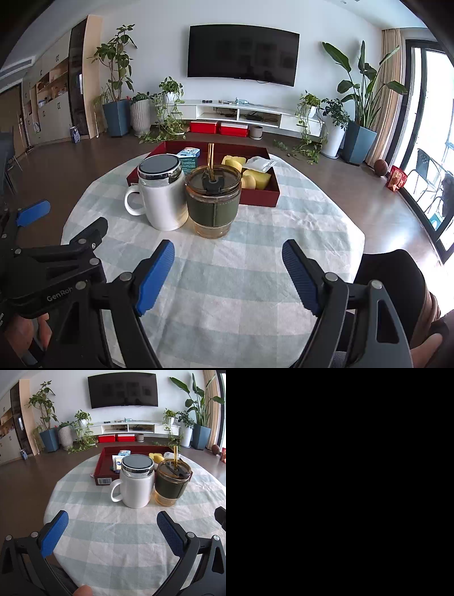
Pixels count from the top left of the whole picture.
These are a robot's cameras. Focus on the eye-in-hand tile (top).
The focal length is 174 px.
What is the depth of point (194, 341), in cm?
15.8
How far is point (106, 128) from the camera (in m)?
2.17
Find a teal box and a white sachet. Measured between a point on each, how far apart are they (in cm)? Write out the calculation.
Teal box: pixel (188, 158), depth ≈ 47.1 cm
White sachet: pixel (259, 164), depth ≈ 44.6 cm
Gap across the image ≈ 19.6 cm
Depth gap = 47.1 − 44.6 = 2.5 cm
Straight-line distance = √(gap across the image² + depth gap²) = √(19.6² + 2.5²) = 19.8 cm
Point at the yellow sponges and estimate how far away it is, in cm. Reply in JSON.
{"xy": [250, 178], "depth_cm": 39.3}
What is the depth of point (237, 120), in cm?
184.2
